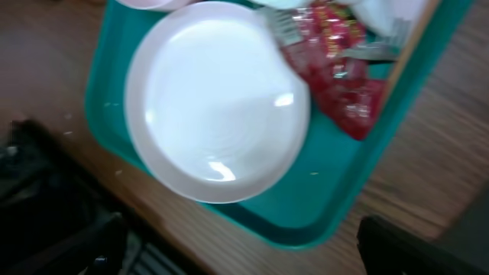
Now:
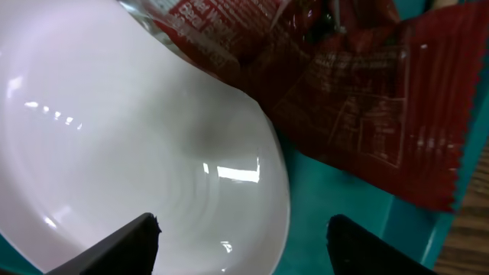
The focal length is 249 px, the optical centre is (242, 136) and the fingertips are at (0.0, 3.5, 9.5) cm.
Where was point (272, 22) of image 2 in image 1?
[323, 65]
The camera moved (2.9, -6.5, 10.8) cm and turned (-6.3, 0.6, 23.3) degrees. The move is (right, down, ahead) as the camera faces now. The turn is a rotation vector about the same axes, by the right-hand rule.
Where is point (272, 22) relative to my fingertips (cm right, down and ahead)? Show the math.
Match in image 1: (323, 65)
Lens distortion: too large to triangulate
Depth by eye: about 8.4 cm
Right of the camera = (x - centre x) * depth / focal length = (272 - 242) * 8.4 / 249 = 1.0 cm
Down from the camera = (y - centre y) * depth / focal length = (22 - 136) * 8.4 / 249 = -3.8 cm
Offset = (right, down, depth) - fingertips = (1.0, -3.8, 8.4) - (0.0, 3.5, 9.5) = (1.0, -7.3, -1.1) cm
Is that point where the fingertips would close? no
